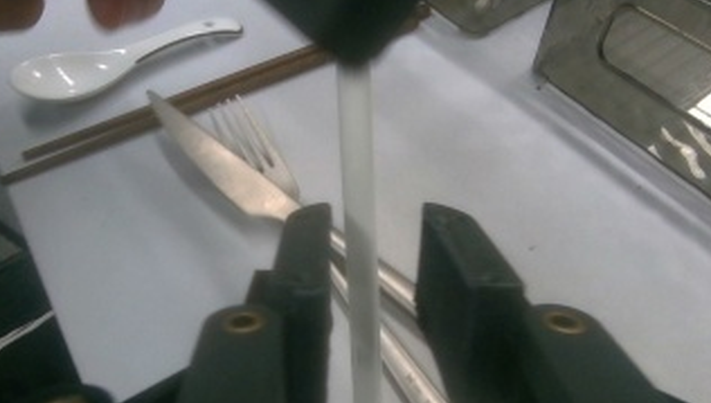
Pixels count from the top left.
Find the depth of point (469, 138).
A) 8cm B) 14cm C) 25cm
C
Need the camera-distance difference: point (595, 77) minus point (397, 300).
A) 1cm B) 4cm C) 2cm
B
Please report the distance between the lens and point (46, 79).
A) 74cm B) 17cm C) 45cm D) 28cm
D
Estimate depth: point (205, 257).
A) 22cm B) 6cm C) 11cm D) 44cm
A
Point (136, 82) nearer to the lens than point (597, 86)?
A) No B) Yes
A
